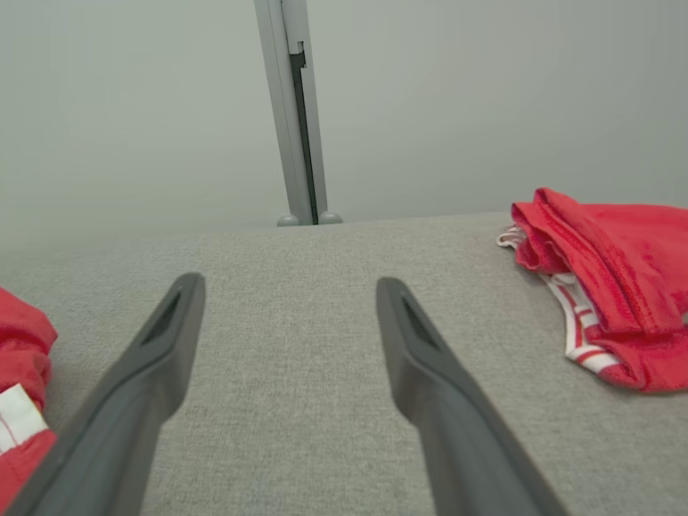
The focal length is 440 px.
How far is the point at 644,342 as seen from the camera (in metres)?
0.240

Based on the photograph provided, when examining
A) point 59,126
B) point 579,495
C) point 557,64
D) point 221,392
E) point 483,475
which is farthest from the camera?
point 59,126

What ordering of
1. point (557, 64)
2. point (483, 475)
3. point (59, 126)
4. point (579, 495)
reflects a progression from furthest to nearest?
point (59, 126)
point (557, 64)
point (579, 495)
point (483, 475)

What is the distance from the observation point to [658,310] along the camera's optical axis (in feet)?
0.778

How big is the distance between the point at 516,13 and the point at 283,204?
41.2 centimetres

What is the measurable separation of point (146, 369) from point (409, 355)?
0.048m

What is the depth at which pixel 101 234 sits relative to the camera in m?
0.767

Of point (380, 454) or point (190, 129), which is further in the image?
point (190, 129)

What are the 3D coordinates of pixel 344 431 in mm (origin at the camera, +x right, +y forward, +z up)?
(0, 211, -83)

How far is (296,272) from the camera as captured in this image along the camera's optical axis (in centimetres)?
34.2

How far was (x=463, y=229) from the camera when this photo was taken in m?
0.397

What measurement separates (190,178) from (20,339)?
536 mm

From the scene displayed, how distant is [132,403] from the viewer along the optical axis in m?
0.068

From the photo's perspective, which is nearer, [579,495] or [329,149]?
[579,495]

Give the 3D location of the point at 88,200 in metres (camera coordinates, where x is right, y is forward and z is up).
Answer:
(-0.453, 0.735, 0.104)

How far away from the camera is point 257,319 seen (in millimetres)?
290

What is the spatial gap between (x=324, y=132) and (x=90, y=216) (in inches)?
17.82

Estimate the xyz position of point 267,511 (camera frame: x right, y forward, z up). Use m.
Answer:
(-0.032, 0.180, -0.106)

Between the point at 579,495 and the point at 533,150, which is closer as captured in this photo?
the point at 579,495

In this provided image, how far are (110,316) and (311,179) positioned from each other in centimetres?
46.3

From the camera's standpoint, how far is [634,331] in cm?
23.9

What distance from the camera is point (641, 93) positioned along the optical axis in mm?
620

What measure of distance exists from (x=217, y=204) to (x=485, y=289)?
536 millimetres
